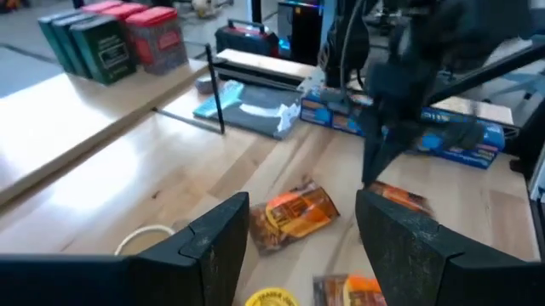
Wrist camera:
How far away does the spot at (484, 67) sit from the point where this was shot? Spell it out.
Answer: four hundred fifty millimetres
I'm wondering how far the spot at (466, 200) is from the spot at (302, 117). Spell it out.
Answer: three hundred eighteen millimetres
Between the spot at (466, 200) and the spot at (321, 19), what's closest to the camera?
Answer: the spot at (466, 200)
